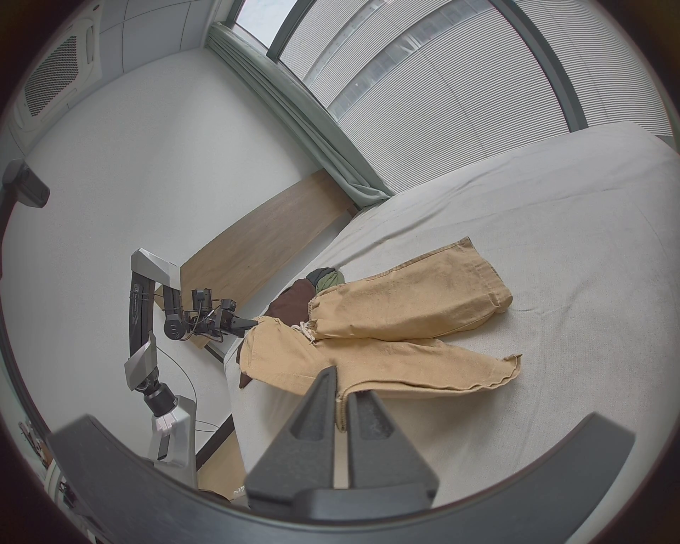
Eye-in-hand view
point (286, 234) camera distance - 1150mm
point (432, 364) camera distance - 194mm
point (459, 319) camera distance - 222mm
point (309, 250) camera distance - 1251mm
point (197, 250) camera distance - 873mm
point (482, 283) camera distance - 245mm
